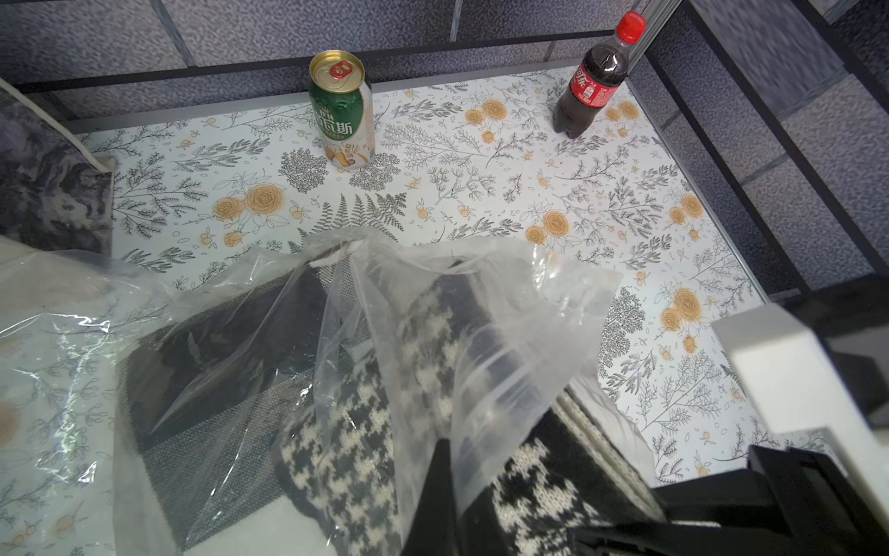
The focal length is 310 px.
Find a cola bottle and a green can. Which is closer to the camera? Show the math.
Cola bottle: at (596, 77), depth: about 41.9 cm
Green can: at (341, 110), depth: about 32.1 cm
Depths: 32.1 < 41.9
Answer: green can
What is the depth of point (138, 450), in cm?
23.5
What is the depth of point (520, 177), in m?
0.468
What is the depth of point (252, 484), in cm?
23.8
